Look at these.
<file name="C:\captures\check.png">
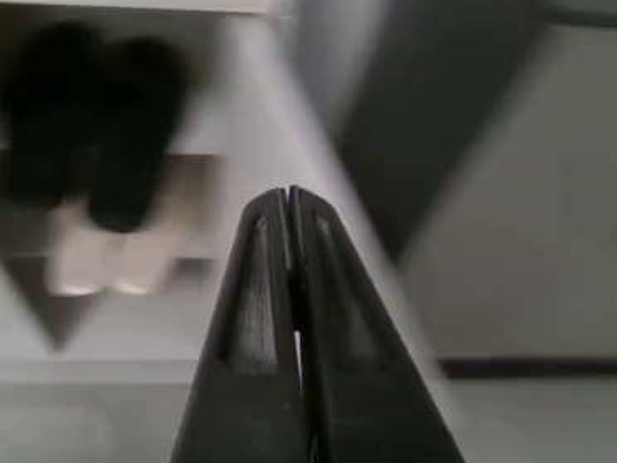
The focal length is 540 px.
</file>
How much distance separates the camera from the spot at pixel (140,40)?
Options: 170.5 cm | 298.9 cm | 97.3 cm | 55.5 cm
55.5 cm
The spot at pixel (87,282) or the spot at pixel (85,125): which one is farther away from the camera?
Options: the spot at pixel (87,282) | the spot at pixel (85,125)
the spot at pixel (87,282)
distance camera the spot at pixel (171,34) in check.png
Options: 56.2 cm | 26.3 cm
56.2 cm
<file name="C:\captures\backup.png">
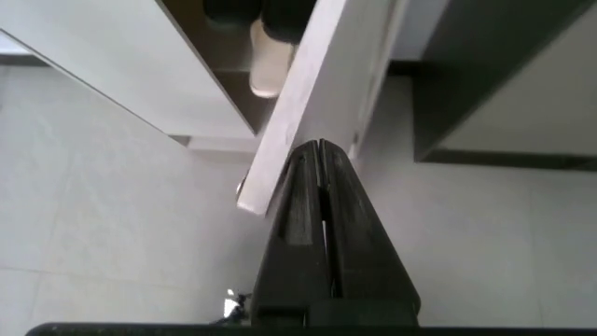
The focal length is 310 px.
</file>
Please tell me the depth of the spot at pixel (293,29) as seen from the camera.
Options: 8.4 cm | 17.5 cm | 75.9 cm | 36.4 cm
36.4 cm
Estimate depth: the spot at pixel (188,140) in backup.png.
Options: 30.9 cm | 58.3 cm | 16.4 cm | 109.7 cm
109.7 cm
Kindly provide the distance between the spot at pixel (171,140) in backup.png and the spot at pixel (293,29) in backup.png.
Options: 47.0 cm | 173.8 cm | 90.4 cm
90.4 cm
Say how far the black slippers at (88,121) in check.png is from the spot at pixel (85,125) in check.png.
0.5 cm.
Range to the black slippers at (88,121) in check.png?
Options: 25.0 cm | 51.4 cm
51.4 cm
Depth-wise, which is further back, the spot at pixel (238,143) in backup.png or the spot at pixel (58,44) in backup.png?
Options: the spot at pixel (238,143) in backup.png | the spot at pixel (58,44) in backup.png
the spot at pixel (238,143) in backup.png
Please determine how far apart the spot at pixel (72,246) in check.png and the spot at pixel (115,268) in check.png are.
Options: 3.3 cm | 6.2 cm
6.2 cm
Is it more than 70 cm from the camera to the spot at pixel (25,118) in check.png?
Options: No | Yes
No
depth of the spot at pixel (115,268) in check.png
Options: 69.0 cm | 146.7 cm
69.0 cm
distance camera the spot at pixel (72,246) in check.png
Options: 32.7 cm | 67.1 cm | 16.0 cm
67.1 cm
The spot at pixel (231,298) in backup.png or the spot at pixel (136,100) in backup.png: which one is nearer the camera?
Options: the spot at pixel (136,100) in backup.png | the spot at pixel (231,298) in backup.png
the spot at pixel (136,100) in backup.png
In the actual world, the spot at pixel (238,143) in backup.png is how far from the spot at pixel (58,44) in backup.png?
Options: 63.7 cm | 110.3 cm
63.7 cm
